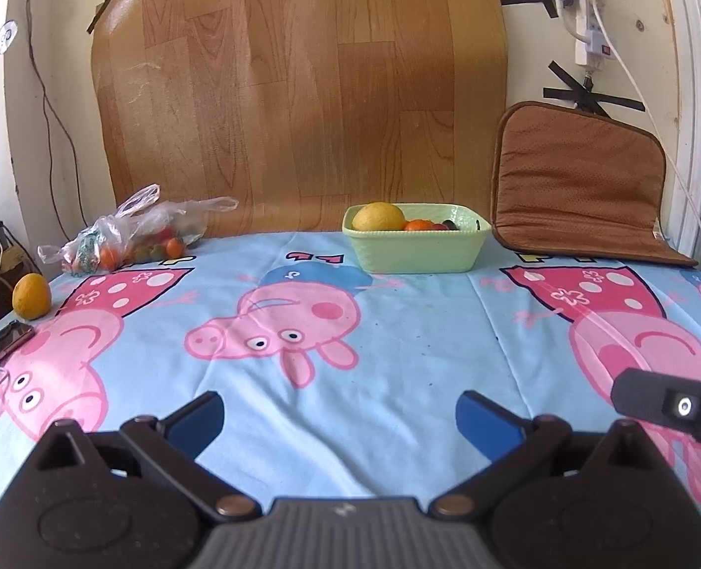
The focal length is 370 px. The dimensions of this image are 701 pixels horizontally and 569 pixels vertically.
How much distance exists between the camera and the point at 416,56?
0.41 m

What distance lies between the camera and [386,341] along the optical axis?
0.860 ft

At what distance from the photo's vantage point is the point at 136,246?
44.1 centimetres

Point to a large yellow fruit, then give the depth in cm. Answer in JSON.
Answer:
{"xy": [378, 217], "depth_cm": 36.9}

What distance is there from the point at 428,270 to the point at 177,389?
250 mm

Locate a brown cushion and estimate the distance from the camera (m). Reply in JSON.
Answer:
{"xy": [579, 181], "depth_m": 0.473}

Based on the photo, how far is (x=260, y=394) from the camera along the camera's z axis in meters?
0.22

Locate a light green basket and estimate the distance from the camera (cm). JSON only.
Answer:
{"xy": [418, 256], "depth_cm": 34.9}

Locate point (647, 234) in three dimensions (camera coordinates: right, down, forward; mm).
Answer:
(483, -90, 462)

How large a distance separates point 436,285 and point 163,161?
0.47 m

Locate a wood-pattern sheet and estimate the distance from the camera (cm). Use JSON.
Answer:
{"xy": [301, 97], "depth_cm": 45.9}

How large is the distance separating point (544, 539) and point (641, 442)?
44 millimetres

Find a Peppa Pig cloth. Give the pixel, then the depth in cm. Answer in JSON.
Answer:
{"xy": [385, 340], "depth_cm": 26.2}

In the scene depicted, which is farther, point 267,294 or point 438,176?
point 438,176

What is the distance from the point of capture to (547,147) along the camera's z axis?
461 millimetres

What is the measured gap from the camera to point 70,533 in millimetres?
39

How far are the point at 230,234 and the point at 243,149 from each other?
0.13 m

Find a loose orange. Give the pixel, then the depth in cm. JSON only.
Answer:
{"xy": [32, 295], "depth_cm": 31.0}

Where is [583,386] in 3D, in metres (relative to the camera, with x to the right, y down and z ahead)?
(0.152, 0.064, 0.202)

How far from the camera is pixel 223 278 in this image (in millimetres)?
377

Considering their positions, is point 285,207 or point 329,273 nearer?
point 329,273

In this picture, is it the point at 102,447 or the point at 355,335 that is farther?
the point at 355,335

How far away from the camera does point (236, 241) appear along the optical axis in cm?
49.7
